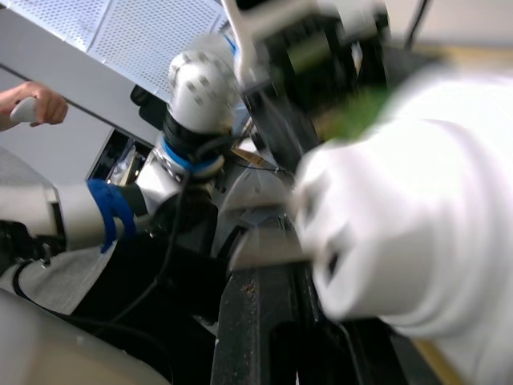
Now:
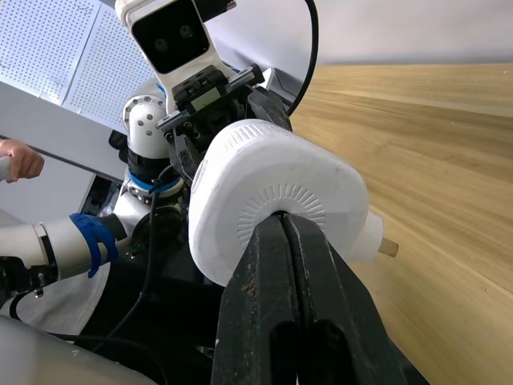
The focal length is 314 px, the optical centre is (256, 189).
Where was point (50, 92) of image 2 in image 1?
[76, 37]
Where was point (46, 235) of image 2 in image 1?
[57, 201]
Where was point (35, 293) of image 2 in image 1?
[42, 262]
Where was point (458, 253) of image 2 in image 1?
out of view
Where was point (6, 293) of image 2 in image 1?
[10, 259]
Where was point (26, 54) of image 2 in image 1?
out of view
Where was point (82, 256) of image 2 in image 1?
[95, 229]
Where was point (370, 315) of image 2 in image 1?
on the gripper
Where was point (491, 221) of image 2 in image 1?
out of view
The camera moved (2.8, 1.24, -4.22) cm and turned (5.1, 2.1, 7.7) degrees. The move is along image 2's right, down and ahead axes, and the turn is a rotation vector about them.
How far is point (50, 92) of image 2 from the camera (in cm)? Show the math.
In image 1: (76, 37)
Lens distortion: small
Corrected for the turn = (76, 37) rotated by (-5.1, -2.1, -7.7) degrees = (50, 93)
Disparity in y = 93 − 92 = 1 px, too small to triangulate
Depth by eye ≈ 120.9 cm
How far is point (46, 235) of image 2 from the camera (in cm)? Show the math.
In image 1: (57, 201)
Lens distortion: small
Corrected for the turn = (57, 201) rotated by (-5.1, -2.1, -7.7) degrees = (44, 258)
Disparity in y = 258 − 235 = 23 px
Pixels from centre = 258 − 189 = 69 px
Depth = (focal length × move down − pixels from centre × move ahead) ÷ disparity = (314 × 1.24 − 69 × (-4.22)) ÷ 23 = (389.36 − (-291.18)) ÷ 23 = 680.54 ÷ 23 = 29.6 cm
